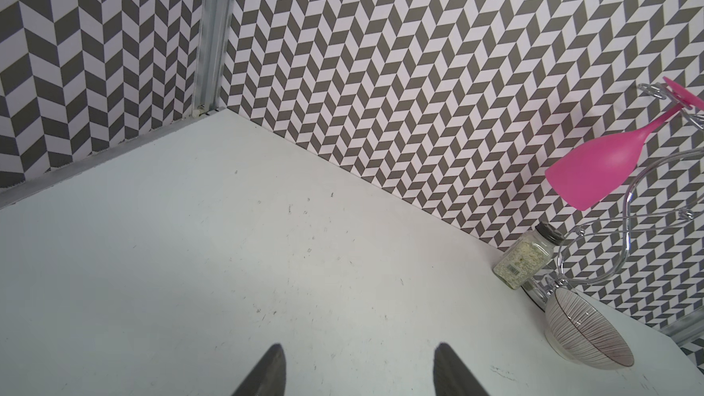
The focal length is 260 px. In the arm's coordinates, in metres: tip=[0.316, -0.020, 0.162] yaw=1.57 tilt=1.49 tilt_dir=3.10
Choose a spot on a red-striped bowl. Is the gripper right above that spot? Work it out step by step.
Red-striped bowl: pixel (581, 335)
Where the gripper would land: below the picture
Gap right in the picture ≈ 0.372 m
Gap up in the picture ≈ 0.162 m
Picture right, in the arm's axes = (cos(yaw), sin(yaw)) = (cos(1.57), sin(1.57)) = (0.001, 1.000)
Picture up, in the arm's axes = (-sin(yaw), cos(yaw)) = (-1.000, 0.001)
Move = gap right × picture right + gap up × picture up = 0.372 × (0.001, 1.000) + 0.162 × (-1.000, 0.001) = (-0.162, 0.372) m
Goal = tip + move = (0.316, -0.020) + (-0.162, 0.372) = (0.154, 0.352) m
Distance to move = √((-0.162)² + 0.372²) = 0.406 m
Lined up (within 0.02 m)? 0.406 ≥ 0.02, so no
